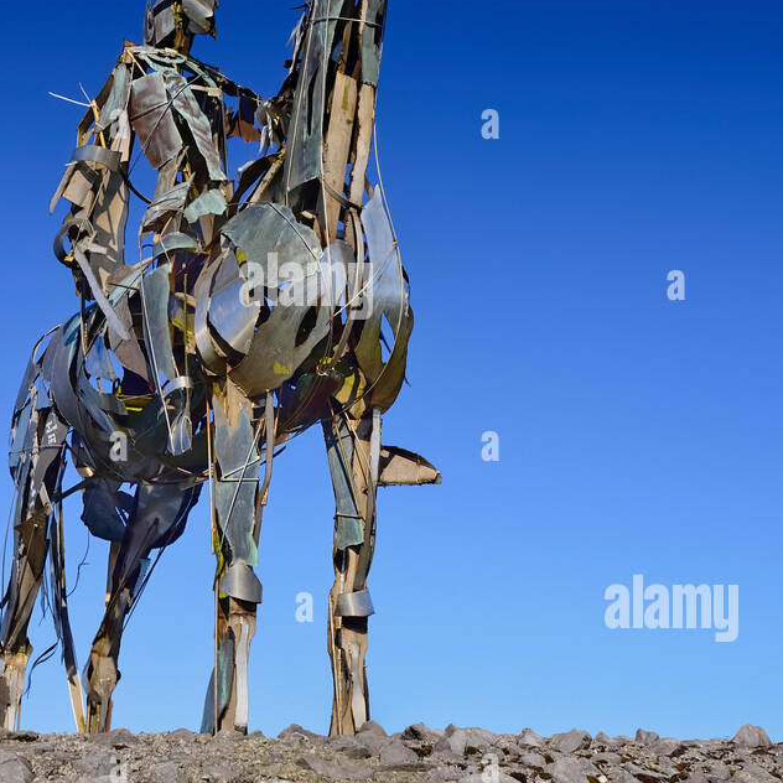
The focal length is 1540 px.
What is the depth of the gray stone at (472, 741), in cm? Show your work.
Endpoints: (448, 743), (495, 742)
Actual span ≈ 32.4 cm
Apparent span = √((495 - 448)² + (743 - 742)²) = 47 px
Distance = focal length × actual span / apparent span = 1540 × 32.4 / 47 = 1061.6 cm
